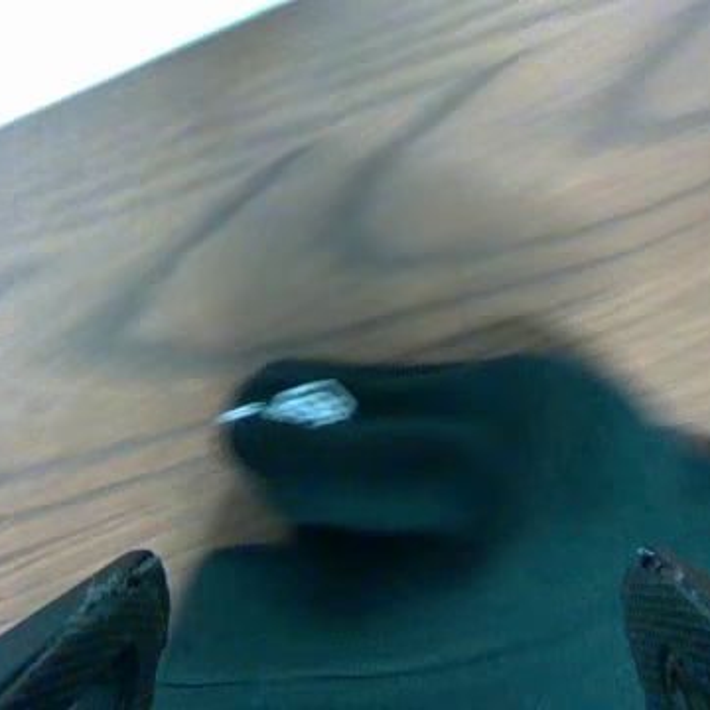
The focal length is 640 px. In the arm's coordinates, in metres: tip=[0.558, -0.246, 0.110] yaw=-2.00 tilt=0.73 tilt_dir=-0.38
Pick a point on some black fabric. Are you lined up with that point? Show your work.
Black fabric: pixel (474, 501)
Going straight down, the gripper lands at: (408, 556)
Offset right in the image ≈ 0.020 m
Offset up in the image ≈ 0.016 m
Image right, in the arm's axes = (cos(yaw), sin(yaw)) = (cos(-2.00), sin(-2.00)) = (-0.416, -0.909)
Image up, in the arm's axes = (-sin(yaw), cos(yaw)) = (0.909, -0.416)
Move = offset right * image right + offset up * image up = 0.020 * (-0.416, -0.909) + 0.016 * (0.909, -0.416) = (0.006, -0.025) m
New position = tip + move = (0.558, -0.246) + (0.006, -0.025) = (0.564, -0.271) m
Length of the move = sqrt(0.006^2 + (-0.025)^2) = 0.026 m
Lined up (within 0.02 m)? 0.026 >= 0.02, so no
